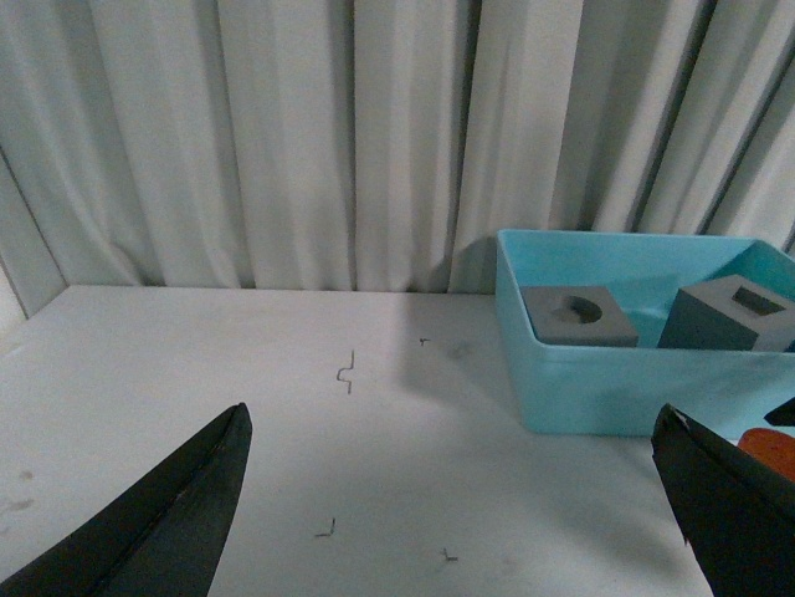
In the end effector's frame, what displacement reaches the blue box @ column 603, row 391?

right 161 millimeters / down 195 millimeters / forward 239 millimeters

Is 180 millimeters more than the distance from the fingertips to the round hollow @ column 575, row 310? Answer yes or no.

no

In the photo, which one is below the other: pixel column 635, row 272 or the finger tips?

the finger tips

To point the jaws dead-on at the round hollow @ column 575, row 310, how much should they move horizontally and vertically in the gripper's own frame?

right 169 millimeters / down 181 millimeters

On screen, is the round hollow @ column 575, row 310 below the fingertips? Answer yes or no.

no

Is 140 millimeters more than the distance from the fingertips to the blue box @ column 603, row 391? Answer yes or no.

no

